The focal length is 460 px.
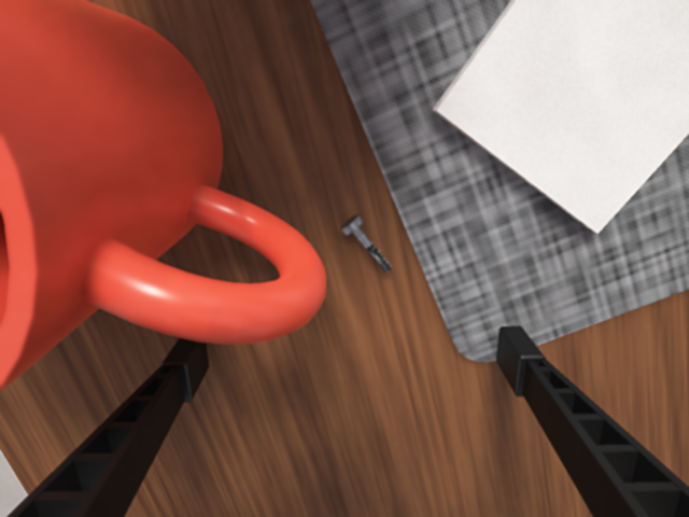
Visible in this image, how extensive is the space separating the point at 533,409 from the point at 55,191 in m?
0.123

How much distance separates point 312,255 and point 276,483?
11.5 cm

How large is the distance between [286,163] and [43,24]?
75mm

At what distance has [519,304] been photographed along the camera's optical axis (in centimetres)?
14.9

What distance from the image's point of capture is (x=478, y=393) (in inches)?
6.39

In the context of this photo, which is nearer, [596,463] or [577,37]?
[596,463]

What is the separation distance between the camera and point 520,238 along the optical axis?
141mm

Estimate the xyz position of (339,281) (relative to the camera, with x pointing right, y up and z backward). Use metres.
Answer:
(-0.002, -0.007, -0.148)

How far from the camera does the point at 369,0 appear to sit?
12.0 centimetres

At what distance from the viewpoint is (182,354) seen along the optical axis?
0.137 m

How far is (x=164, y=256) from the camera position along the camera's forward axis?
14.6 cm

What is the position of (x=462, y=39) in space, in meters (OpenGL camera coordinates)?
(0.032, 0.059, -0.123)

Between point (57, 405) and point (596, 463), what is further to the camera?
point (57, 405)

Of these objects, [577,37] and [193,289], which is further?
[577,37]

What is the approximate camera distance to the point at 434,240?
0.142 metres

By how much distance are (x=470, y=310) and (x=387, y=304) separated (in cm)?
2.7

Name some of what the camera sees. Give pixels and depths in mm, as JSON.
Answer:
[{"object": "bolt", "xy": [365, 240], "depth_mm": 139}, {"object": "tile", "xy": [578, 97], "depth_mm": 122}, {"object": "mug", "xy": [125, 178], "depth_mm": 75}]

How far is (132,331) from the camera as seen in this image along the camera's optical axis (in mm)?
154
